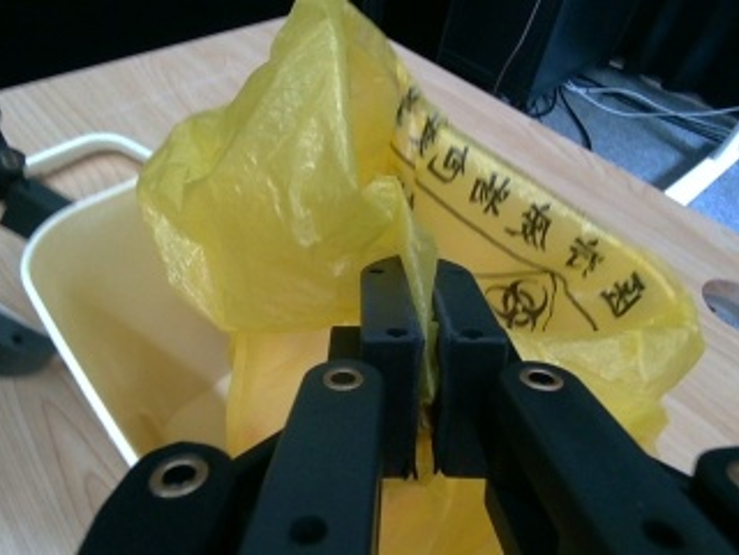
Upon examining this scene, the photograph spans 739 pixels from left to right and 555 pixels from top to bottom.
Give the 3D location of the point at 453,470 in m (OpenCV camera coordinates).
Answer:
(0.014, 0.032, 0.083)

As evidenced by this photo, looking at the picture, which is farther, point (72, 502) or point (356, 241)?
point (72, 502)

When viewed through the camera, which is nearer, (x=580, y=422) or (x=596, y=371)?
(x=580, y=422)

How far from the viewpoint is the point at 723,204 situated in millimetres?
1487

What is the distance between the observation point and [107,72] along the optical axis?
47.7cm

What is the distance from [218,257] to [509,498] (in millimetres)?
91

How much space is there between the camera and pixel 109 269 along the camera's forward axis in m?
0.17

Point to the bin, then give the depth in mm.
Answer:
(70, 278), 160 mm

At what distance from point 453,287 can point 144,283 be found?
0.14 metres

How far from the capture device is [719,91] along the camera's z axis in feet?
5.92

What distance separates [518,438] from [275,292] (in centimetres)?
8.0

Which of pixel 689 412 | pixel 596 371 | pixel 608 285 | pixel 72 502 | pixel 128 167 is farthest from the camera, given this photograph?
pixel 128 167

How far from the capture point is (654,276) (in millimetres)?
144

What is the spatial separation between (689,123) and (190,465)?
2140 millimetres

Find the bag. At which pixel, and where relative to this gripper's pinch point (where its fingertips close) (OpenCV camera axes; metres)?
[278, 197], offset (-0.028, -0.025, 0.005)

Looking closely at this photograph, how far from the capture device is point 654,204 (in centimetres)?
43.4

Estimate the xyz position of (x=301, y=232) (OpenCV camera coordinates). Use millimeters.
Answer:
(-16, -11, 119)

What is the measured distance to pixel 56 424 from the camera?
252 millimetres

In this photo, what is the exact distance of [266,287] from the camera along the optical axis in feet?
0.43
